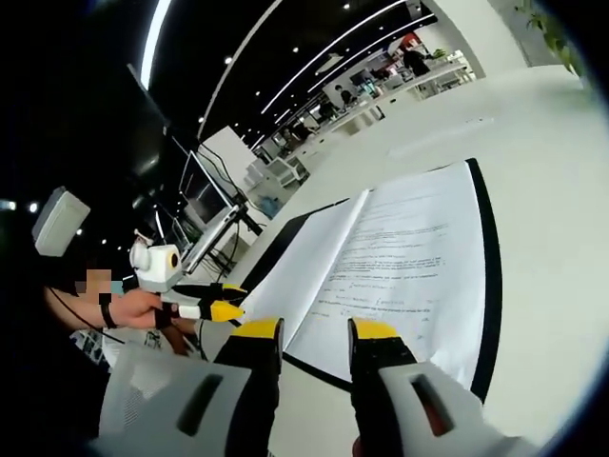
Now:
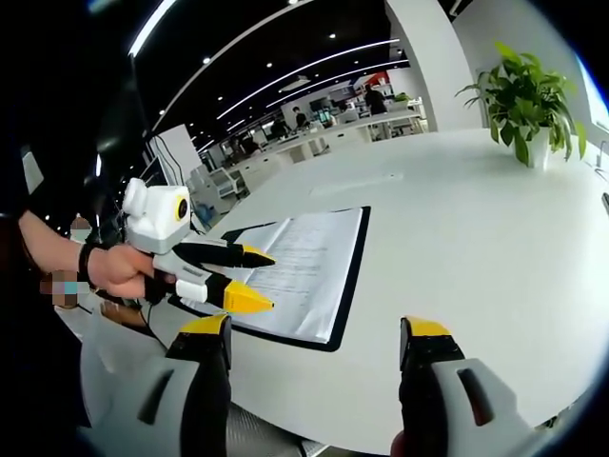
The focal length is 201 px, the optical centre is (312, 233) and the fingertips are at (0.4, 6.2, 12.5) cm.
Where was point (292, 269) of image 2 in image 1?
[393, 269]
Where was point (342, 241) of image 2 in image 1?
[459, 211]
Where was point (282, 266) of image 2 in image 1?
[374, 264]
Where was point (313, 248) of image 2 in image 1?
[419, 229]
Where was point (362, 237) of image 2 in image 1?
[484, 201]
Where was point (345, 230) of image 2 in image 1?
[458, 195]
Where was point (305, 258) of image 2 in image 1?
[411, 247]
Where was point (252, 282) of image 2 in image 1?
[328, 294]
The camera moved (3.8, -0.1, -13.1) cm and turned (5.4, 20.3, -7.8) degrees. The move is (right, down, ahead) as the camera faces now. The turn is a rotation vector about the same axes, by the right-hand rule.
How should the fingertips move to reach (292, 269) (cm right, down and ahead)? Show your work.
Same point in image 1: (393, 269)
Lens distortion: small
Corrected for the turn = (393, 269) rotated by (-5.4, -20.3, 7.8) degrees = (312, 291)
Disparity in y = 291 − 269 = 22 px
Pixels from centre = 291 − 233 = 58 px
Depth = (focal length × move down − pixels from centre × move ahead) / disparity = (201 × (-0.1) − 58 × (-13.1)) / 22 = (-20.1 − (-759.8)) / 22 = 739.7 / 22 = 33.6 cm
Right of the camera ≈ -3.4 cm
Down from the camera ≈ 6.2 cm
Offset = (right, down, depth) − fingertips = (-3.4, 6.2, 33.6) − (0.4, 6.2, 12.5) = (-3.8, 0.0, 21.1) cm
Is that point where the fingertips would close? no
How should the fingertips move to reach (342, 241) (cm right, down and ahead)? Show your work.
Same point in image 1: (459, 211)
Lens distortion: too large to triangulate
Estimated depth ≈ 35.0 cm
Right of the camera = (x − centre x) × depth / focal length = (342 − 312) × 35.0 / 201 = 5.2 cm
Down from the camera = (y − centre y) × depth / focal length = (241 − 233) × 35.0 / 201 = 1.4 cm
Offset = (right, down, depth) − fingertips = (5.2, 1.4, 35.0) − (0.4, 6.2, 12.5) = (4.8, -4.8, 22.5) cm
Is that point where the fingertips would close? no
